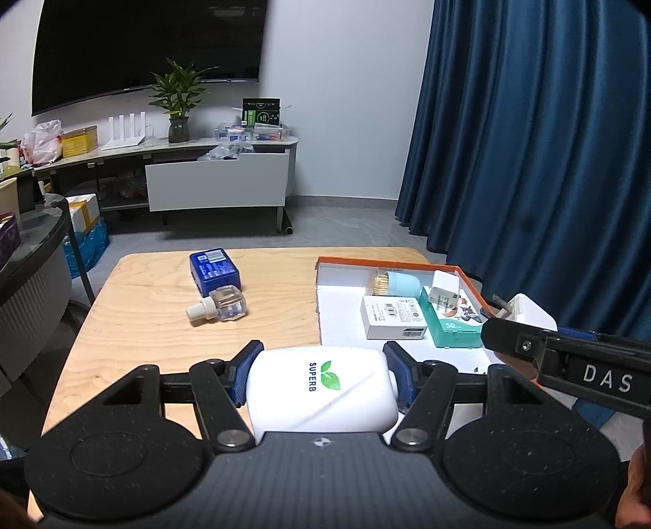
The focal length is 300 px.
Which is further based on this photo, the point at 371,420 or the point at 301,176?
the point at 301,176

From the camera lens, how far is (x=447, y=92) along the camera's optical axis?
1181 millimetres

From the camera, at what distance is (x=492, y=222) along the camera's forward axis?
1.139m

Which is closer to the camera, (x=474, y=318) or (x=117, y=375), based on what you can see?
(x=117, y=375)

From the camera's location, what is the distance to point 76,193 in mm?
1033

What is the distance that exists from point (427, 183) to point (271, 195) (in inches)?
31.23

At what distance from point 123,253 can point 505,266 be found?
1612 millimetres

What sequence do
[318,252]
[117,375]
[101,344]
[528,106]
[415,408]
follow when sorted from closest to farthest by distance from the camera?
[415,408] < [117,375] < [101,344] < [318,252] < [528,106]

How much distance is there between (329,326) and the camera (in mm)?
379

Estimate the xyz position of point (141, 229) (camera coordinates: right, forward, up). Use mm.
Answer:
(-923, 1323, 253)

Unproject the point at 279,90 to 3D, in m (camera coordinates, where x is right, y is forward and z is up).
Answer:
(-0.234, 1.347, 0.977)

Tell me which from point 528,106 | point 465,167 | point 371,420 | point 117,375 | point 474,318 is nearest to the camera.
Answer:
point 371,420

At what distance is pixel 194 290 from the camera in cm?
41.1

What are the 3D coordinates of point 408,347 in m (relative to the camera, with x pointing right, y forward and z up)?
(0.103, 0.359, -0.084)

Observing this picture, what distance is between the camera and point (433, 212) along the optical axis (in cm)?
146.2

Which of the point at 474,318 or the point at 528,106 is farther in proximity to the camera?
the point at 528,106

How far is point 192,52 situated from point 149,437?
5.322 feet

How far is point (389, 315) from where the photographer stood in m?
0.367

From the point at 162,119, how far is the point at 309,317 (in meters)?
1.448

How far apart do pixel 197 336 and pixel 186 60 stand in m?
1.434

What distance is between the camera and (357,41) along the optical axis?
4.061 ft

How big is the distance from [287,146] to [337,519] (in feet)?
4.366

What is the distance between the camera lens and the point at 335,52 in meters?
1.265
